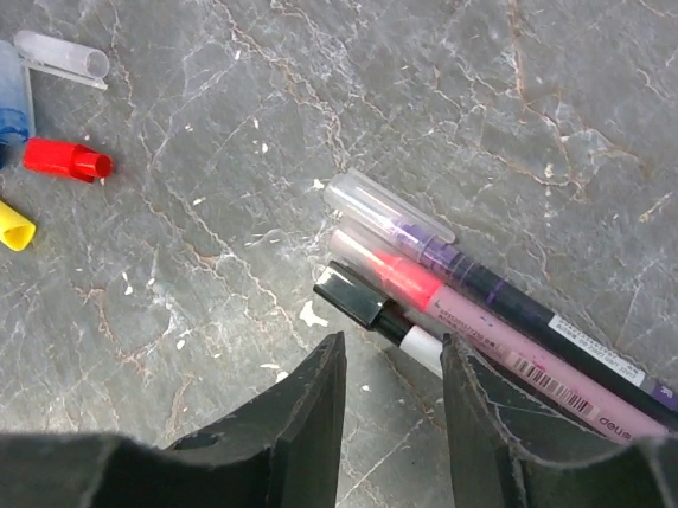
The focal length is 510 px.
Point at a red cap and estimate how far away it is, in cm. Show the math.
Position in the image: (58, 159)
Endpoints: (25, 151), (111, 169)
Apparent span = √((111 − 25)² + (169 − 151)²) = 88 px
Real span ≈ 3.4 cm
Distance from the camera = focal length × real span ÷ apparent span = 510 × 3.4 ÷ 88 = 19.7 cm
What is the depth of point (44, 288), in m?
0.203
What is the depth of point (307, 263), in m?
0.179
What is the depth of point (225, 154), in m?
0.191
